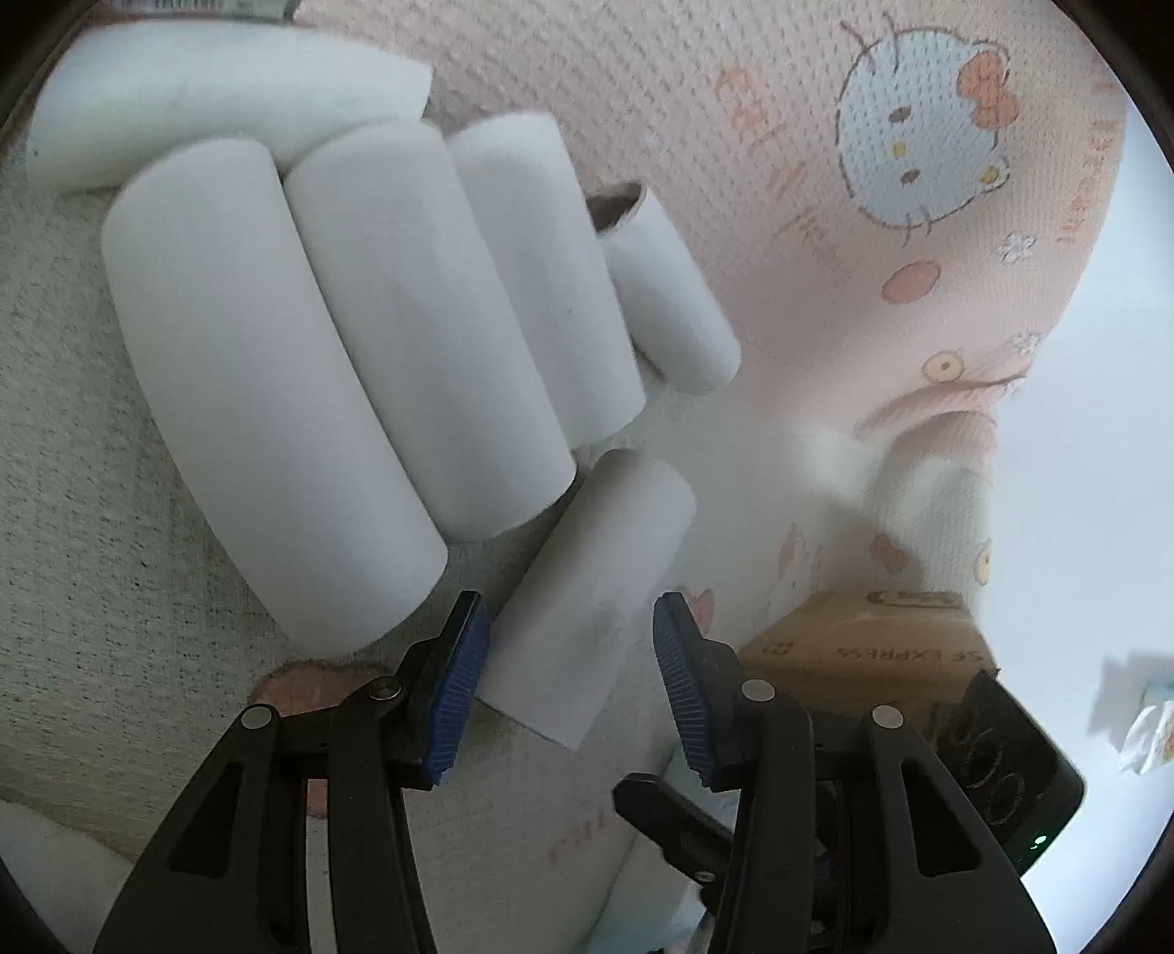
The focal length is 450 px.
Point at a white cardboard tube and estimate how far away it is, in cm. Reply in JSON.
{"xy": [598, 587], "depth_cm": 12.6}
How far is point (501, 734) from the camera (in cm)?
14.5
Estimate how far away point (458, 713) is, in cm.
8.3
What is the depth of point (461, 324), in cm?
8.8
